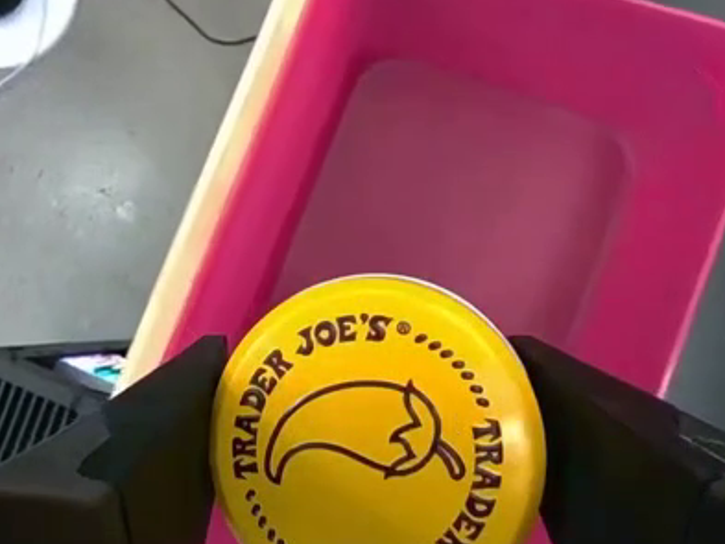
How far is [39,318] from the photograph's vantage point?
110.2cm

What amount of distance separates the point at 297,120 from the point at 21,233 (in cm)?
113.3

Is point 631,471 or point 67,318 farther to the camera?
point 67,318

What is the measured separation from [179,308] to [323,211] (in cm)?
7.8

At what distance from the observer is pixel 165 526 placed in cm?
7.1

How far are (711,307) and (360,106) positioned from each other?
0.474ft

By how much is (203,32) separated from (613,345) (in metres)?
1.12

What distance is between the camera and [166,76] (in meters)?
1.12

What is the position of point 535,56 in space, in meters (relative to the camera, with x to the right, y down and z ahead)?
(0.057, -0.072, 0.202)

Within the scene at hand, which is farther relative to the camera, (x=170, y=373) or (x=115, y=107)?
(x=115, y=107)

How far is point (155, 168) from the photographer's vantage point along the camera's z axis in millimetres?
1107

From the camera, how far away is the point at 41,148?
3.702 ft

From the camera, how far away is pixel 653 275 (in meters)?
0.18

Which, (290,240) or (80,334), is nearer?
(290,240)

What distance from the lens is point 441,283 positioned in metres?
0.22

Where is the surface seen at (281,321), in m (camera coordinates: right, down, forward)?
(-0.012, 0.007, 0.084)

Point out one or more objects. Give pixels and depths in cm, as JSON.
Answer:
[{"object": "yellow lid", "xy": [364, 417], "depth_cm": 8.1}]

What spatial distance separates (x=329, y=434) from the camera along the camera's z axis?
0.08 meters
